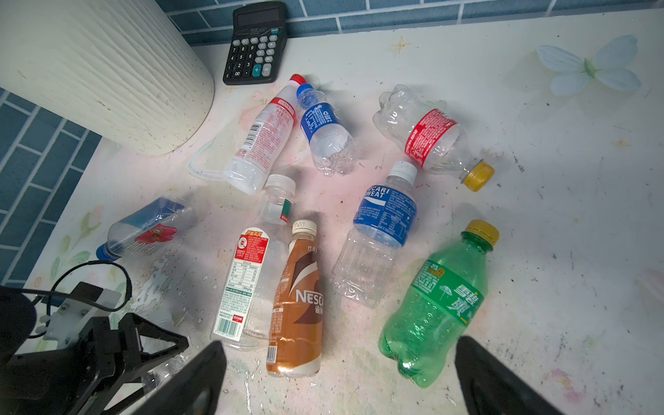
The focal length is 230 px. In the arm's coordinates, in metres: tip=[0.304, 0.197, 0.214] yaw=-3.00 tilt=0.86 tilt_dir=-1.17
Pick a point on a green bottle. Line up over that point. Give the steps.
Green bottle: at (432, 317)
Spot straight below the gripper: (383, 325)
Gap right in the picture ≈ 0.051 m
Gap up in the picture ≈ 0.009 m
Picture right, in the arm's axes = (cos(yaw), sin(yaw)) = (cos(-3.00), sin(-3.00)) = (-0.990, -0.141)
Picture up, in the arm's axes = (-sin(yaw), cos(yaw)) = (0.141, -0.990)
Move = gap right × picture right + gap up × picture up = 0.051 × (-0.990, -0.141) + 0.009 × (0.141, -0.990) = (-0.049, -0.016) m
Target = tip + move = (0.304, 0.197) + (-0.049, -0.016) = (0.255, 0.181) m
Distance to move = √((-0.049)² + (-0.016)²) = 0.052 m
Lined up before moving (within 0.02 m)? 0.052 ≥ 0.02, so no
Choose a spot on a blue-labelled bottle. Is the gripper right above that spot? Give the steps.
Blue-labelled bottle: at (386, 213)
Spot straight below the gripper: (383, 325)
Gap right in the picture ≈ 0.017 m
Gap up in the picture ≈ 0.104 m
Picture right, in the arm's axes = (cos(yaw), sin(yaw)) = (cos(-3.00), sin(-3.00)) = (-0.990, -0.141)
Picture up, in the arm's axes = (-sin(yaw), cos(yaw)) = (0.141, -0.990)
Move = gap right × picture right + gap up × picture up = 0.017 × (-0.990, -0.141) + 0.104 × (0.141, -0.990) = (-0.002, -0.105) m
Target = tip + move = (0.304, 0.197) + (-0.002, -0.105) = (0.302, 0.092) m
Distance to move = √((-0.002)² + (-0.105)²) = 0.105 m
Lined up (within 0.02 m)? 0.105 ≥ 0.02, so no
